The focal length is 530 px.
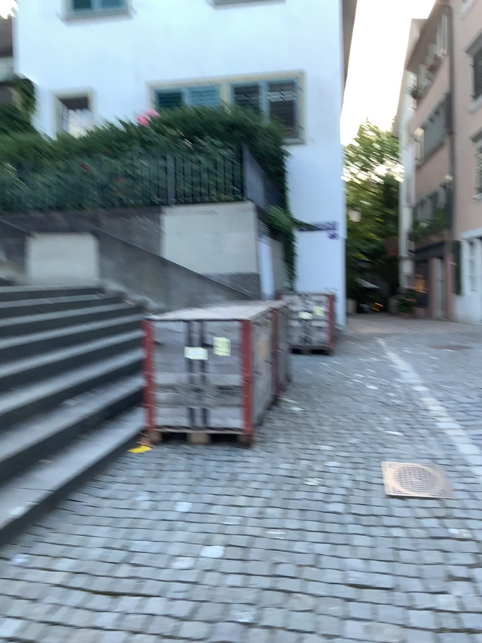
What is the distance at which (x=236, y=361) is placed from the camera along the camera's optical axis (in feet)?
12.5

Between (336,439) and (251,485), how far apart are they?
102cm

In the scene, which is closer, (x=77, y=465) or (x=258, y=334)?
(x=77, y=465)

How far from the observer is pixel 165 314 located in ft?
13.1

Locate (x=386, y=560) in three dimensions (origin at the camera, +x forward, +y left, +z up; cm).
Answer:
(235, -65, -108)

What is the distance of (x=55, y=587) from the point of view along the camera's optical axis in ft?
7.05

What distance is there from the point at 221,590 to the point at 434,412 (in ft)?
9.71

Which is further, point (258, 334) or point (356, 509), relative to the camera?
point (258, 334)

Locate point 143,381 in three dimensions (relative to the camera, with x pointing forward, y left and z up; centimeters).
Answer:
(395, 72, -50)

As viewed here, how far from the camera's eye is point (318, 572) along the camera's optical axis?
2.25 meters

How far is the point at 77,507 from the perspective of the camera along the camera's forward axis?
2.86 m

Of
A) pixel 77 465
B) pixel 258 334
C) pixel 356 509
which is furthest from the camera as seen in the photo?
pixel 258 334

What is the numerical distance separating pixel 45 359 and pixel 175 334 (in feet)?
4.84

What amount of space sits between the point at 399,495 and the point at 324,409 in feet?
5.69

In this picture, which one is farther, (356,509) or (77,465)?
(77,465)

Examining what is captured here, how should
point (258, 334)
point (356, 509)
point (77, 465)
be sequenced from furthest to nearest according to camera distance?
point (258, 334) → point (77, 465) → point (356, 509)

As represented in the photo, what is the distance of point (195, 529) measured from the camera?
261 centimetres

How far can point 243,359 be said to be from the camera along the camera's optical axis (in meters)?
3.80

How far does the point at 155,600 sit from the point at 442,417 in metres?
3.06

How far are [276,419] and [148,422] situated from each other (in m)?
1.10

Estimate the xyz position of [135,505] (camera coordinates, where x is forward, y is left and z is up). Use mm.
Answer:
(2883, 565, -1030)

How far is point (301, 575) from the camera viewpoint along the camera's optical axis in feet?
7.32

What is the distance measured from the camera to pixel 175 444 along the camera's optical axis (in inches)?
153
